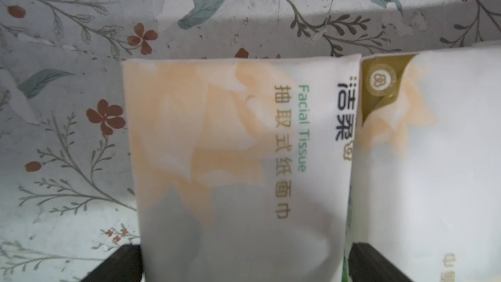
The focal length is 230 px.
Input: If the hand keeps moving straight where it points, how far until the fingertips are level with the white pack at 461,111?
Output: About 0.019 meters.
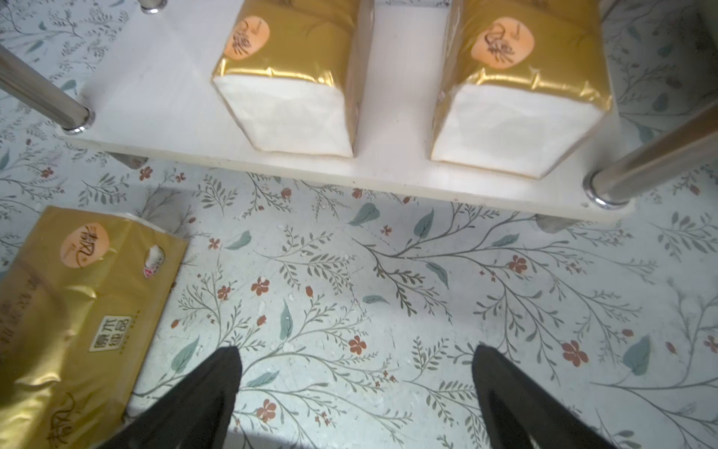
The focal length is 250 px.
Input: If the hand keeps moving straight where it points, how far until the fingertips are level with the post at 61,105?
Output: About 0.177 meters.
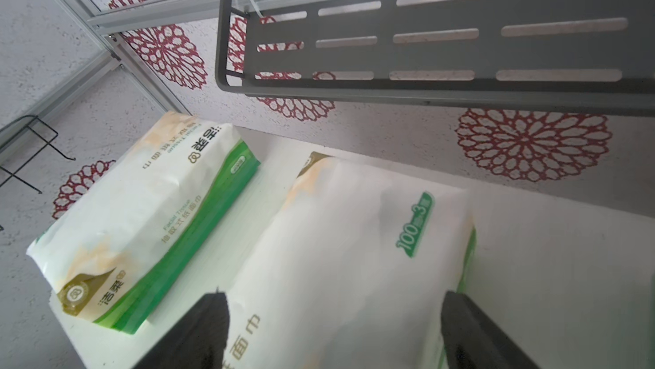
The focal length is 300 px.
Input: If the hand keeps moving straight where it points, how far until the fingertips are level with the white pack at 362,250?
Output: About 0.026 meters.
